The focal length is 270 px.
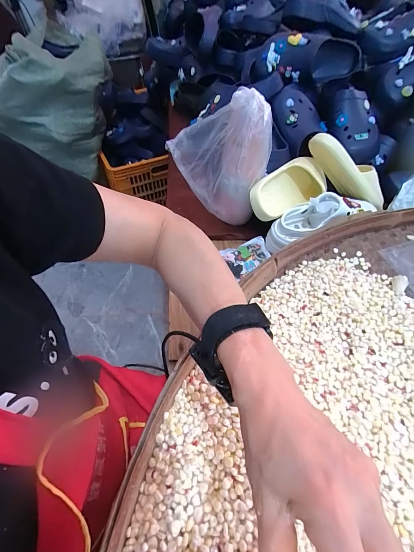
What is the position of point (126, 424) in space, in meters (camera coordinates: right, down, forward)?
(-0.121, 0.224, 0.403)

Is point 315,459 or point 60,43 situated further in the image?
point 60,43

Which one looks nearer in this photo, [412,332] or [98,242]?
[98,242]

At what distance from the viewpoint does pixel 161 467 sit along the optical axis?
31.3 centimetres

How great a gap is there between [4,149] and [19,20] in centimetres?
203.9

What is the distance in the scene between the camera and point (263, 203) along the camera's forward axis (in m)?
0.531

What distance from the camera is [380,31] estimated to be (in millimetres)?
801

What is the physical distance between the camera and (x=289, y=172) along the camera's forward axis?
582mm

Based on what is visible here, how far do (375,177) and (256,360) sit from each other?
568 mm

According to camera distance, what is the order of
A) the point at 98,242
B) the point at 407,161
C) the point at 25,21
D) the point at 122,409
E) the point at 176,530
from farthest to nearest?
the point at 25,21 → the point at 407,161 → the point at 122,409 → the point at 176,530 → the point at 98,242

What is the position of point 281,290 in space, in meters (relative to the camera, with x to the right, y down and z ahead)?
(0.131, 0.026, 0.473)

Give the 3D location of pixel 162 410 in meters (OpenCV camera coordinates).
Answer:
(-0.055, 0.169, 0.335)

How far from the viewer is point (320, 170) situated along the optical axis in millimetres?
587

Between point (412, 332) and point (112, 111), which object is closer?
point (412, 332)

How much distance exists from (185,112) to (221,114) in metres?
0.555

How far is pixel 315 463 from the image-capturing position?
0.140 metres

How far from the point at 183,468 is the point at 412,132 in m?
0.904

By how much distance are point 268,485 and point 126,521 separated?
23.3 cm

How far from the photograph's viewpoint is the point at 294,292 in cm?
46.4

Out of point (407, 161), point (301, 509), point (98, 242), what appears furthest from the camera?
point (407, 161)

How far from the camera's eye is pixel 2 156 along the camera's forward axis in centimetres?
17.3

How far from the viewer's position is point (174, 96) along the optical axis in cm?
90.7

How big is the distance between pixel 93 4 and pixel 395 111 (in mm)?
1696
